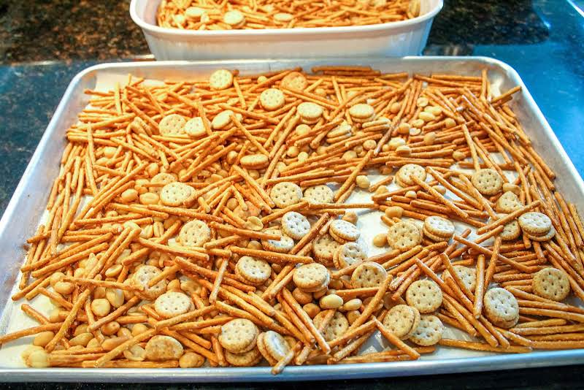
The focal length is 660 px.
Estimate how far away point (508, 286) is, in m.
0.531
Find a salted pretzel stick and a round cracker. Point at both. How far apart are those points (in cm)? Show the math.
Salted pretzel stick: at (306, 320), depth ~ 49.5 cm
Round cracker: at (239, 335), depth ~ 48.6 cm
Offset across the image ~ 5.0 cm
Depth offset = 49.5 - 48.6 = 0.9 cm
Straight-line distance = sqrt(offset across the image**2 + depth offset**2) = sqrt(5.0**2 + 0.9**2) = 5.1 cm
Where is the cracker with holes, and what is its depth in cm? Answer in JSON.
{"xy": [401, 320], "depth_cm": 49.7}
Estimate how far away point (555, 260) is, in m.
0.544
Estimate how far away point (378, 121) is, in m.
0.647
